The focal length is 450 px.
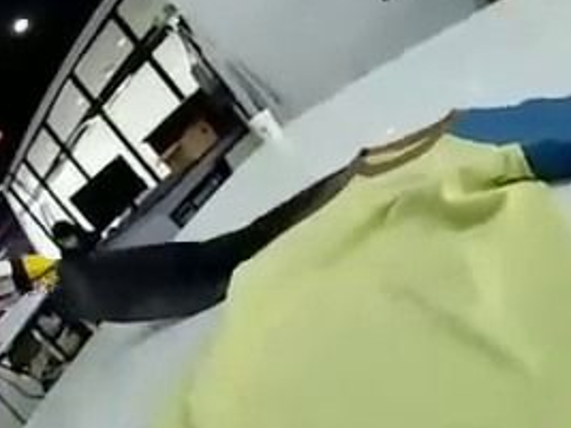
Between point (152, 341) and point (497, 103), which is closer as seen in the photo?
point (497, 103)

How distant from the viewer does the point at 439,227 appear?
314mm

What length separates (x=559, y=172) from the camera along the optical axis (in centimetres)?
25.6

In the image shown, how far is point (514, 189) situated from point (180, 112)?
3.994 metres

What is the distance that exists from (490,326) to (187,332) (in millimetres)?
368

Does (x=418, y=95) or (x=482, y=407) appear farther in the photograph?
(x=418, y=95)

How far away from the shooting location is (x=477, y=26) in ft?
2.717

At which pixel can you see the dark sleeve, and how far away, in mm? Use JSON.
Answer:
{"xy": [193, 272], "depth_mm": 534}

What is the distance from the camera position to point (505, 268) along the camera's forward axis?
229 mm

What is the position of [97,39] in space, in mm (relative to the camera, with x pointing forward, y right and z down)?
(4107, -1921, -1811)

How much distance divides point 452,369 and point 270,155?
95.4 centimetres

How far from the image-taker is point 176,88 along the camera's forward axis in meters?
4.118

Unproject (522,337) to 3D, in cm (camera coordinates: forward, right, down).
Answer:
(18.4, 11.1, 5.6)

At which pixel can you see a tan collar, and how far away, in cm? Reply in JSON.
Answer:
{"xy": [403, 157], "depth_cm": 46.1}

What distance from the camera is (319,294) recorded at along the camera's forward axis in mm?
352

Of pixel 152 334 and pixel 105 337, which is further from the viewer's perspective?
pixel 105 337

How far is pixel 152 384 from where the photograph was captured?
1.432 feet

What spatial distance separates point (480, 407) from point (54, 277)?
565 millimetres

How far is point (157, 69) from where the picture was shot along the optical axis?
4067 millimetres
